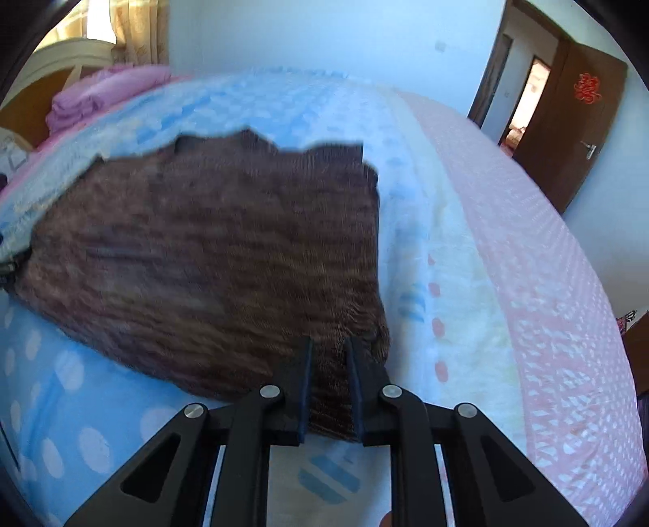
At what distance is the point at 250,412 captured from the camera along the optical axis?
0.211 feet

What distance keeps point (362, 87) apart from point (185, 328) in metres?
0.980

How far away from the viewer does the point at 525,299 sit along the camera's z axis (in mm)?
188

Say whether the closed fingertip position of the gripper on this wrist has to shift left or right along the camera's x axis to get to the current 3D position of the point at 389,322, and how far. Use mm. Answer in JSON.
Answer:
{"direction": "right", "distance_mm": 37}

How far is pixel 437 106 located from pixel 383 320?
111.6 centimetres

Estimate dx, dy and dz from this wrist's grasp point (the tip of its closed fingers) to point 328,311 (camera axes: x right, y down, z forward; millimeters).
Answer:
(0, -19, 10)

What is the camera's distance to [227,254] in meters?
0.152

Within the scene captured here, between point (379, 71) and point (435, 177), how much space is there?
76.04 inches

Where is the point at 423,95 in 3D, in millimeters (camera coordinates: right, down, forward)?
(806, -1536, 1549)

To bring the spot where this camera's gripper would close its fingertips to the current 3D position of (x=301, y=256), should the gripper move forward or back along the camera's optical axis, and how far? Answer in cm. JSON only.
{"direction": "forward", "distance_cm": 3.0}

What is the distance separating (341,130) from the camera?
0.341 m

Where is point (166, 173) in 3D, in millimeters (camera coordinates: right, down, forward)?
(-166, -109, 200)

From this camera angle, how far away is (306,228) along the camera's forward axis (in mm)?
174

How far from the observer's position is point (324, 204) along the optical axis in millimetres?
191

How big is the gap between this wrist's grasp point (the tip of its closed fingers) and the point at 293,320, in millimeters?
25

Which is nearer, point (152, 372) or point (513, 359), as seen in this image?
point (152, 372)

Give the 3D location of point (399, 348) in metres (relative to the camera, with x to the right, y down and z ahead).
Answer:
(0.043, 0.041, 0.140)

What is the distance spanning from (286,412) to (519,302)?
22.8 cm

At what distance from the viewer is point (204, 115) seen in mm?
365

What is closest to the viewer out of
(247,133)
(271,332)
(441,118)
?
(271,332)

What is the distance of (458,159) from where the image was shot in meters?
0.381

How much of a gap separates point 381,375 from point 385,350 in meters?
0.042

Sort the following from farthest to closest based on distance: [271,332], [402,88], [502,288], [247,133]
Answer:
1. [402,88]
2. [247,133]
3. [502,288]
4. [271,332]

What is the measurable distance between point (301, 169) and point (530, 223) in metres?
0.366

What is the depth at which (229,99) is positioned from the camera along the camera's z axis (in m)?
0.440

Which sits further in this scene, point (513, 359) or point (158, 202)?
point (158, 202)

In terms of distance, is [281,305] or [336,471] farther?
[281,305]
